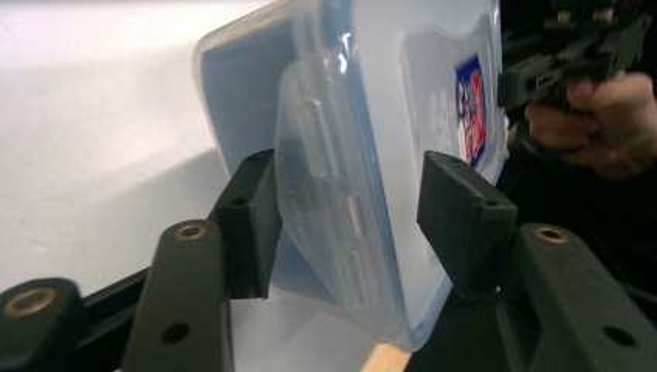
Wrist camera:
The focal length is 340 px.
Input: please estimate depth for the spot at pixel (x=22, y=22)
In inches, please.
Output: 5.7 inches
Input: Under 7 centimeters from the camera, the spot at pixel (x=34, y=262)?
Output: nope
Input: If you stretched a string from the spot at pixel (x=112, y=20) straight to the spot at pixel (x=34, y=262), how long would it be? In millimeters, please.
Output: 127 millimeters
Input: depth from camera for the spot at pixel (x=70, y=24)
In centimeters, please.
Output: 15.7 centimeters
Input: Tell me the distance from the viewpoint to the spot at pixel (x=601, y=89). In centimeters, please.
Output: 22.3 centimeters
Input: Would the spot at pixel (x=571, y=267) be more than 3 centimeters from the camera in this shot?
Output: yep
